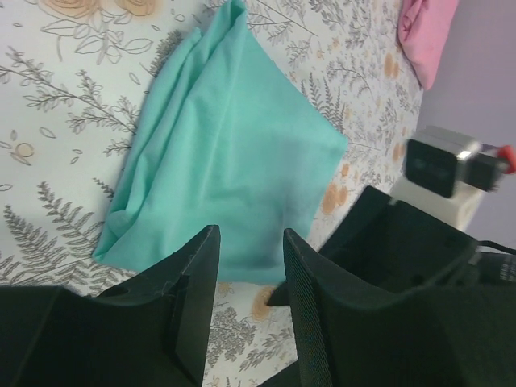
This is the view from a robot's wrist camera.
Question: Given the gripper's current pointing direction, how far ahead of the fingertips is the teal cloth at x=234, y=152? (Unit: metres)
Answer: Approx. 0.106 metres.

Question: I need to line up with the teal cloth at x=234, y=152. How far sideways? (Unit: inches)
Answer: Estimate: 0.5 inches to the left.

